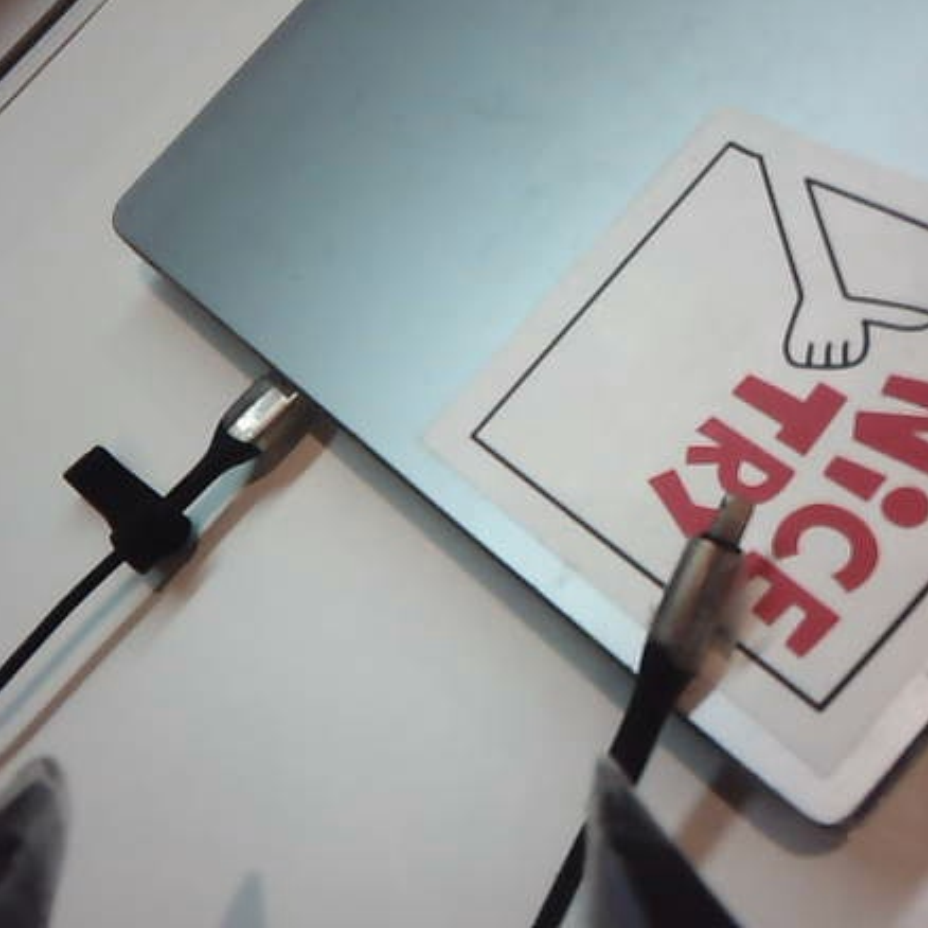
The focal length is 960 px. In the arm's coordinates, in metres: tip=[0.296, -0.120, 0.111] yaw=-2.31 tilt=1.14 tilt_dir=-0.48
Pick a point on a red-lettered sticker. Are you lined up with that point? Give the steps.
Red-lettered sticker: at (772, 443)
Where the gripper would land, going straight down: (562, 893)
Gap right in the image ≈ 0.043 m
Gap up in the image ≈ 0.064 m
Image right, in the arm's axes = (cos(yaw), sin(yaw)) = (cos(-2.31), sin(-2.31)) = (-0.674, -0.739)
Image up, in the arm's axes = (-sin(yaw), cos(yaw)) = (0.739, -0.674)
Move = gap right · image right + gap up · image up = 0.043 · (-0.674, -0.739) + 0.064 · (0.739, -0.674) = (0.018, -0.075) m
New position = tip + move = (0.296, -0.120) + (0.018, -0.075) = (0.314, -0.195) m
Length of the move = √(0.018² + (-0.075)²) = 0.077 m
Lined up (within 0.02 m)? 0.077 ≥ 0.02, so no
